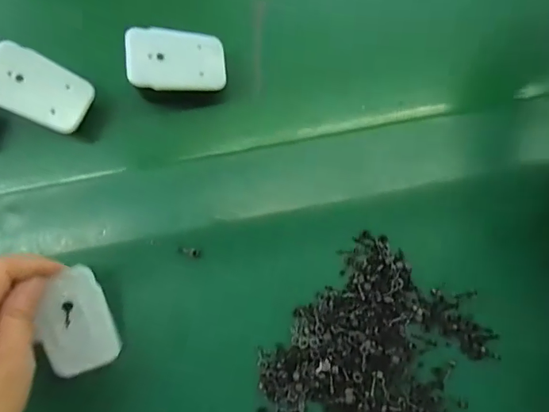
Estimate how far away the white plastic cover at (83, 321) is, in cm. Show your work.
Endpoints: (64, 268), (101, 366)
Physical span ≈ 6.9 cm
Span in the image = √((101 - 64)² + (366 - 268)²) = 105 px
Focal length ≈ 450 px
Depth = focal length · physical span / span in the image = 450 · 6.9 / 105 = 29.6 cm
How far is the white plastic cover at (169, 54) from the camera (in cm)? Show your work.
Endpoints: (125, 57), (224, 59)
Physical span ≈ 7.0 cm
Span in the image = √((224 - 125)² + (59 - 57)²) = 99 px
Depth = focal length · physical span / span in the image = 450 · 7.0 / 99 = 31.8 cm
